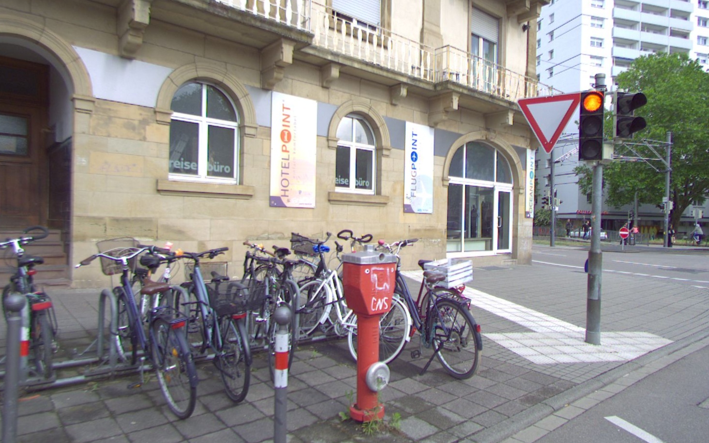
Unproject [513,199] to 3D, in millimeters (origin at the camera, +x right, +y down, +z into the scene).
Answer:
(5228, -684, 15703)

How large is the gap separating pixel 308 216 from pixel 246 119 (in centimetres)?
229

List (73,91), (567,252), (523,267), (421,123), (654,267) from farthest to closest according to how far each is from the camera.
1. (567,252)
2. (654,267)
3. (523,267)
4. (421,123)
5. (73,91)

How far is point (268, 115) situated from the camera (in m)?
9.53

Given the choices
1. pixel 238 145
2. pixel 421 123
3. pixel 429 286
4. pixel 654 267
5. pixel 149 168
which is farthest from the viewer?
pixel 654 267

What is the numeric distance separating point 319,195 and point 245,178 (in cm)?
178

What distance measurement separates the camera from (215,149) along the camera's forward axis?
1069cm

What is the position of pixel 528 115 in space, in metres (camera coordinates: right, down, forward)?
(2.30, -1.34, 6.31)

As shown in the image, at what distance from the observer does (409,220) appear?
480 inches

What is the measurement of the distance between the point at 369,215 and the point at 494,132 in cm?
559

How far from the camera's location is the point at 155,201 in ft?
26.8

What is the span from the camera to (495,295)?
895 cm

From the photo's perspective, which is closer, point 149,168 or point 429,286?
point 429,286

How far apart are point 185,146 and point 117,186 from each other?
326 centimetres

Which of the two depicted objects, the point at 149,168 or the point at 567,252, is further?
the point at 567,252

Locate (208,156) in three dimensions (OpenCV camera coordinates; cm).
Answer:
(-327, -141, 1084)

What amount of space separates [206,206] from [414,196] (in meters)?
5.54

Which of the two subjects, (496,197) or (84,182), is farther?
(496,197)

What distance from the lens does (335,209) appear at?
1063cm

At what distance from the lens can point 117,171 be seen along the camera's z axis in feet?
25.5

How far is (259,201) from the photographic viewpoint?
9.43 m

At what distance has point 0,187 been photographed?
29.7 feet

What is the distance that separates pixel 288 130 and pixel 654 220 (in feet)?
256
